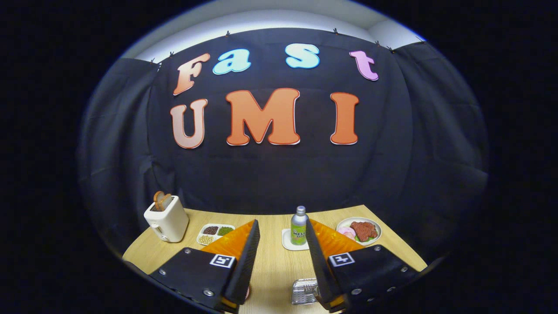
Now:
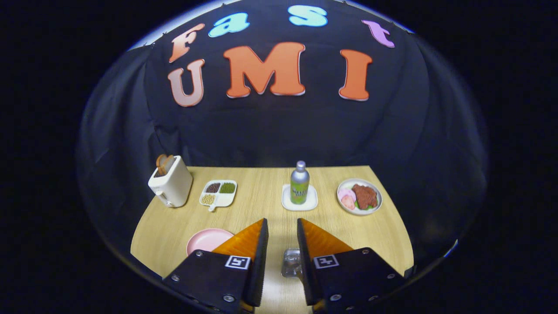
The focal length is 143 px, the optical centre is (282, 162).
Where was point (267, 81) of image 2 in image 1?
[265, 130]
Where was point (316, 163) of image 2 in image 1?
[313, 209]
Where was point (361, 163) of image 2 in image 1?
[356, 204]
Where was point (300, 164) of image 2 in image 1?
[299, 208]
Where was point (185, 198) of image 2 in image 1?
[181, 235]
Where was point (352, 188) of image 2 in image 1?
[350, 226]
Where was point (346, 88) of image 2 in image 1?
[337, 134]
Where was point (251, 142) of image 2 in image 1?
[248, 189]
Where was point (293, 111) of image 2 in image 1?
[288, 159]
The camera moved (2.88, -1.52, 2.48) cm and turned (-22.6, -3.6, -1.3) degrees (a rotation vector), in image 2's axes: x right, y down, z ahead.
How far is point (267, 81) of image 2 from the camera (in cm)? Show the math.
In image 1: (265, 130)
Lens distortion: too large to triangulate
Estimated depth ≈ 51.0 cm
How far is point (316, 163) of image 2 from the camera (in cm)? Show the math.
In image 1: (313, 209)
Lens distortion: too large to triangulate
Estimated depth ≈ 77.0 cm
